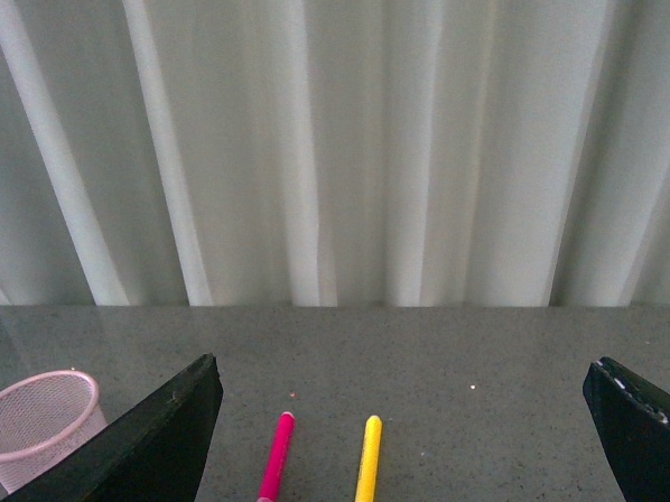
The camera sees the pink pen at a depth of 44.0 cm.
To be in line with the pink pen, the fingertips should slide 8.2 cm left.
